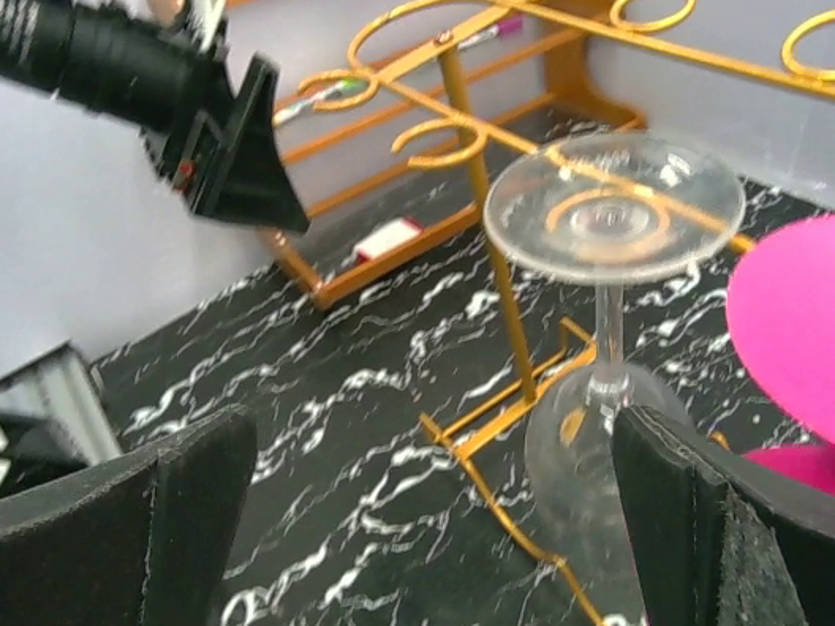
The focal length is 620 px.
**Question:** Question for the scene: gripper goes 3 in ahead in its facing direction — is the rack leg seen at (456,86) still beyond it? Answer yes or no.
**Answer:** Yes.

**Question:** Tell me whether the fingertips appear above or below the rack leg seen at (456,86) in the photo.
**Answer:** Below.

